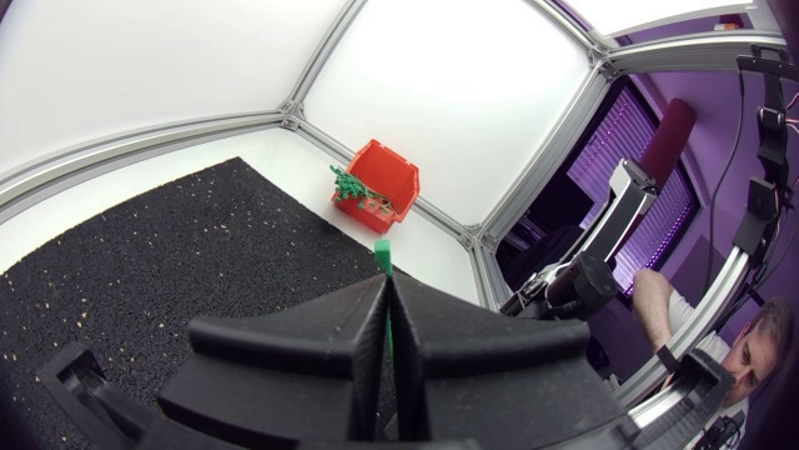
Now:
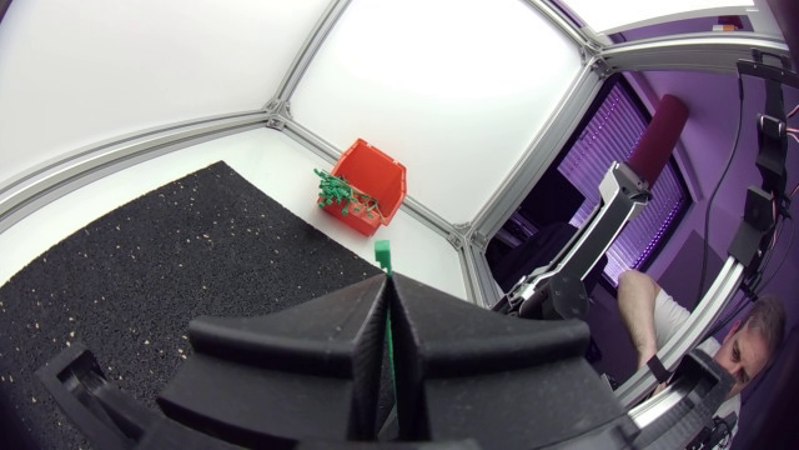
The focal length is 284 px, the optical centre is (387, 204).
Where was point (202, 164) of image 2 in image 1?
[219, 159]
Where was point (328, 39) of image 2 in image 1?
[342, 42]
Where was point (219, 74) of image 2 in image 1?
[236, 73]
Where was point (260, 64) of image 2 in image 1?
[275, 65]
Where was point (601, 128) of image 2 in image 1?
[609, 133]
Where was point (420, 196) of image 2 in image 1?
[431, 197]
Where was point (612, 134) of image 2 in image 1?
[620, 139]
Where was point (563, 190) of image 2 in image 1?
[573, 193]
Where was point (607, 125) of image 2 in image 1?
[615, 130]
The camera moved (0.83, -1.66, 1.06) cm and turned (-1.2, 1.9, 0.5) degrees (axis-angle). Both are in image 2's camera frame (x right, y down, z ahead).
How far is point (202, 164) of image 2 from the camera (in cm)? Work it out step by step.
Same point in image 1: (219, 159)
Lens distortion: too large to triangulate
Estimated depth ~ 43.3 cm
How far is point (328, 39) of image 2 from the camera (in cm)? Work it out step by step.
Same point in image 1: (342, 42)
Lens distortion: too large to triangulate
Estimated depth ~ 70.9 cm
